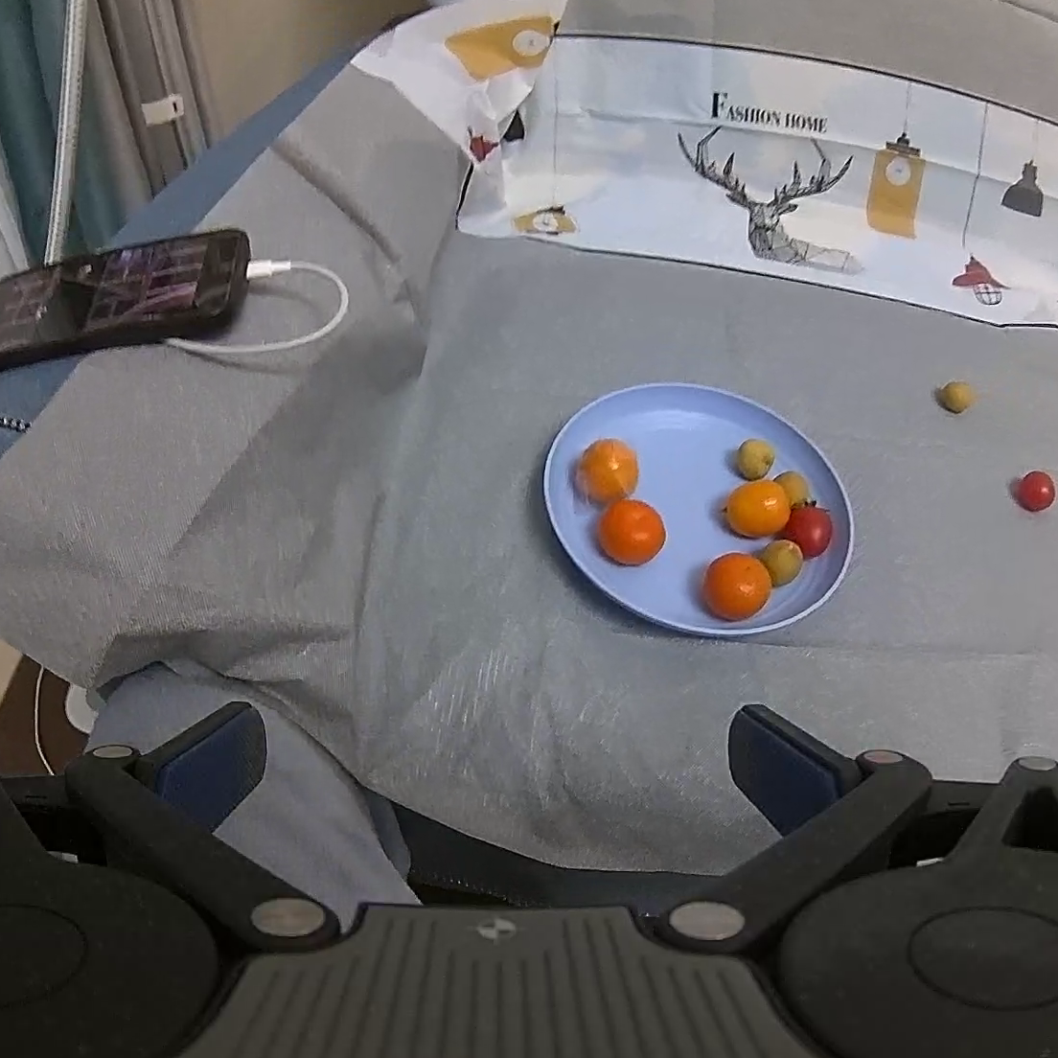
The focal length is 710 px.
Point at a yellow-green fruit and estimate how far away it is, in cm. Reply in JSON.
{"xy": [780, 557], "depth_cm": 39.2}
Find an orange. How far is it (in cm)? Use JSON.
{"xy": [631, 535], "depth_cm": 39.8}
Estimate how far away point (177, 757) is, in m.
0.10
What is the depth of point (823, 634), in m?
0.39
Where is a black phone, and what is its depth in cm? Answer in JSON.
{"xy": [184, 284], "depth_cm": 30.7}
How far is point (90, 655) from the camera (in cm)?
23.6
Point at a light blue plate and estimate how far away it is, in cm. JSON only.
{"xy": [684, 431], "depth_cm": 47.1}
